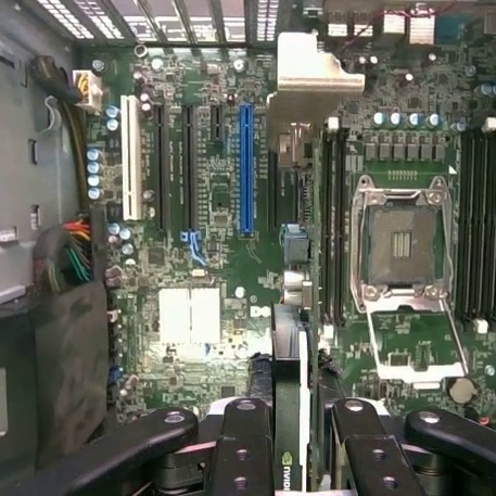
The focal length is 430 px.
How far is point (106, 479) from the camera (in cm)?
7.8
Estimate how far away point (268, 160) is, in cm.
30.8
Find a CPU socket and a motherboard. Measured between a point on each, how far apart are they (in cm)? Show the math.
CPU socket: at (399, 225), depth ≈ 31.8 cm
Motherboard: at (204, 203), depth ≈ 31.3 cm
Difference in the image plane ≈ 14.5 cm
Depth difference = 31.8 − 31.3 = 0.5 cm
Total distance = √(difference in the image plane² + depth difference²) = √(14.5² + 0.5²) = 14.5 cm
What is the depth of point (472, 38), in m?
0.305
